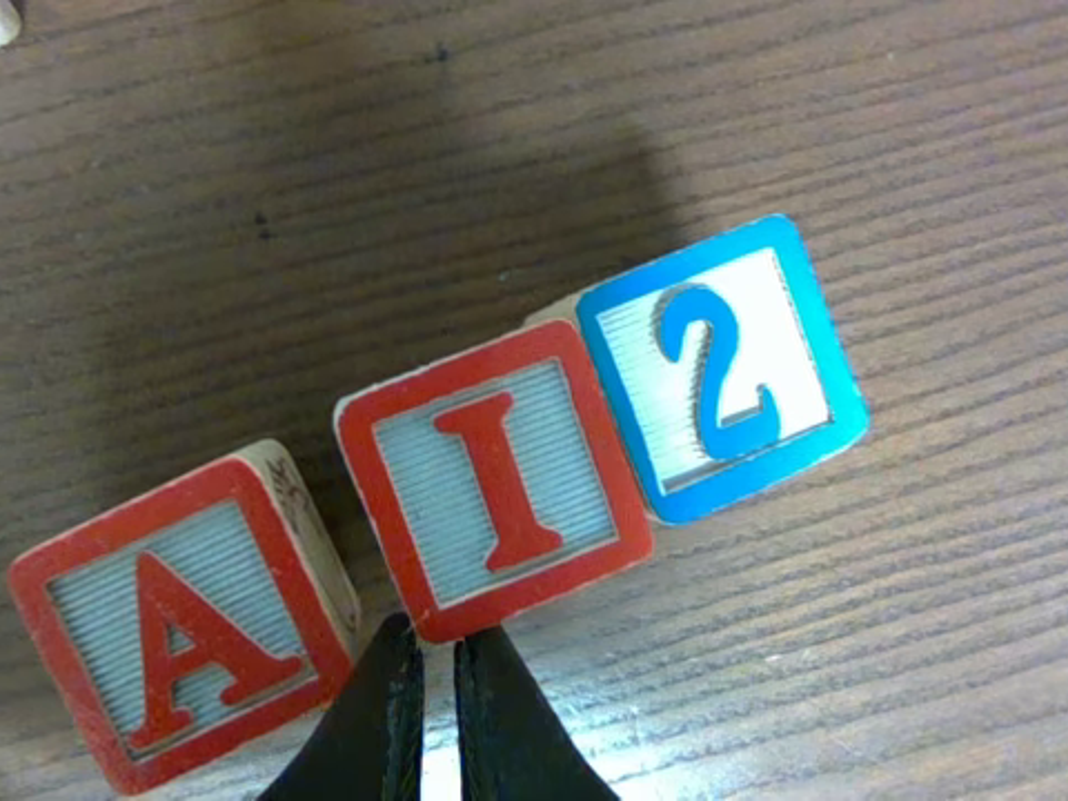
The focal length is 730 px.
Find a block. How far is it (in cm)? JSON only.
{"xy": [190, 608], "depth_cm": 7.9}
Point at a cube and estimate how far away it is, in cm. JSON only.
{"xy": [708, 332], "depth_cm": 8.5}
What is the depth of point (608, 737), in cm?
11.5
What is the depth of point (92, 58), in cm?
10.7
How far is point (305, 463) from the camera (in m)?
0.11
